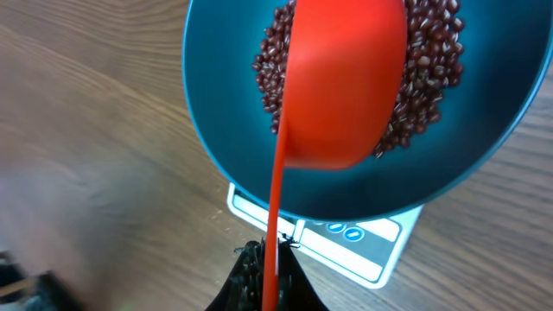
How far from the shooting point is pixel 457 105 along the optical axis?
14.8 centimetres

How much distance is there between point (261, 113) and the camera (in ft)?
0.663

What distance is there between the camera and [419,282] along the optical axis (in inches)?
8.24

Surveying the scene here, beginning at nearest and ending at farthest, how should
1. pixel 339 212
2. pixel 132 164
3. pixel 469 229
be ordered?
pixel 339 212, pixel 469 229, pixel 132 164

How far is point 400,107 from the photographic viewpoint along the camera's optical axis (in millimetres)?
163

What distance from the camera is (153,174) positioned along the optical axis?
0.338 metres

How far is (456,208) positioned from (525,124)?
67 millimetres

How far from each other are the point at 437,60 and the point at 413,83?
0.016 meters

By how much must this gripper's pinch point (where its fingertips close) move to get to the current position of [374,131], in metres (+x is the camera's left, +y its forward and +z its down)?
(-0.036, 0.006, -0.043)

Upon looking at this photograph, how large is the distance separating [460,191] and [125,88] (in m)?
0.369

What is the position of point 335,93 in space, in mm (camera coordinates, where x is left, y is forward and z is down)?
(-20, 91, -20)

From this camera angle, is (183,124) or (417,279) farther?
(183,124)

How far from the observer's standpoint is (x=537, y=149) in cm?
17.2

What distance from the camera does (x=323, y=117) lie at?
9.3cm

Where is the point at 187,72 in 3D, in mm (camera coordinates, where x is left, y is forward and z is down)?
(51, 167, -49)

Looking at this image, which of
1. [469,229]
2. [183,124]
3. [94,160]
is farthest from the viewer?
[94,160]

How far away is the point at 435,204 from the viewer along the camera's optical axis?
0.201 metres

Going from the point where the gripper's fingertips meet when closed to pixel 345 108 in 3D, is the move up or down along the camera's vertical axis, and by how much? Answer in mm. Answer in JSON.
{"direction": "up", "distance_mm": 50}

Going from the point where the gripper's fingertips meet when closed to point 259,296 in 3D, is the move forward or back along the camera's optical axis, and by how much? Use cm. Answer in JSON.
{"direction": "back", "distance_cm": 3.4}

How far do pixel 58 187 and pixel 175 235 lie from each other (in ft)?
0.862

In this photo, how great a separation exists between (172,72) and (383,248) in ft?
0.893

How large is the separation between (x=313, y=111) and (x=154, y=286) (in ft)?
1.178

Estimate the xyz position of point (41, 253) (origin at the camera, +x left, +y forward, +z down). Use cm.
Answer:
(41.1, 49.0, 17.5)

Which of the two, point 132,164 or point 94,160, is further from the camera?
point 94,160

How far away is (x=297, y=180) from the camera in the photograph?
0.571ft

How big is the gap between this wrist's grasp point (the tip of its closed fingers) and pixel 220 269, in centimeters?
23.1
